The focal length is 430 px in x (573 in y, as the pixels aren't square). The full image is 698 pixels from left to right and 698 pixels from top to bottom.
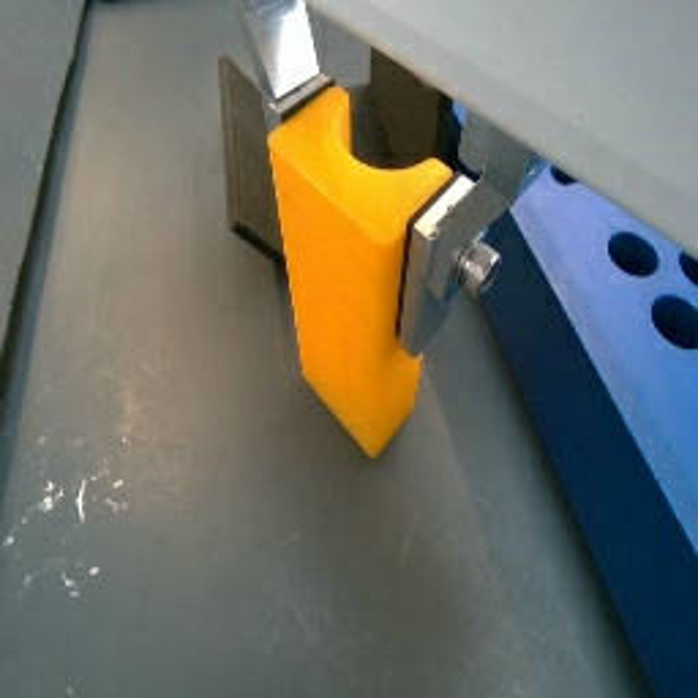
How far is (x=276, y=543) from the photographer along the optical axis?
0.564 ft

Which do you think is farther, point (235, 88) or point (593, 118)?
point (235, 88)

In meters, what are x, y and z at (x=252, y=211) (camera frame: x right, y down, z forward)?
(-0.044, -0.052, 0.213)

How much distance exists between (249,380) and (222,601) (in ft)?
0.24

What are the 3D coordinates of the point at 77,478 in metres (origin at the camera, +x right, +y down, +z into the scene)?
(-0.117, 0.043, 0.187)

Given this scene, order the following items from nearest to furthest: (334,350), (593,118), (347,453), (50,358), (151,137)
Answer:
(593,118) → (334,350) → (347,453) → (50,358) → (151,137)

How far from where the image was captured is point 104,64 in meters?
0.34

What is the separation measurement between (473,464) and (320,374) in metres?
0.07

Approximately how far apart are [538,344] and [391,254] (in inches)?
3.65

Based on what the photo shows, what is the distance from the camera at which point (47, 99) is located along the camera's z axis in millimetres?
291

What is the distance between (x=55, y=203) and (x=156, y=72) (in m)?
0.12

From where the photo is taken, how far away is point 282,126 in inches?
5.10

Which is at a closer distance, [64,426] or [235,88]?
[64,426]

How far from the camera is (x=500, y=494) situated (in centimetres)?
17.7

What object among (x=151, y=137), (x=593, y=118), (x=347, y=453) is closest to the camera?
(x=593, y=118)

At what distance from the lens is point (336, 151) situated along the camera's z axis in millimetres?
124

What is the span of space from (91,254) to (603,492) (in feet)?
0.88

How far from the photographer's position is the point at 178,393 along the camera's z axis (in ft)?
0.67

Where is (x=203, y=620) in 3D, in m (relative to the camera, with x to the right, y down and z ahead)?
(-0.052, 0.077, 0.161)

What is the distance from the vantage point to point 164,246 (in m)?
0.25

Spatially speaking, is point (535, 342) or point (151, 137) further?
point (151, 137)

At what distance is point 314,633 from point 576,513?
0.11 metres

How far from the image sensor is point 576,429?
6.30 inches
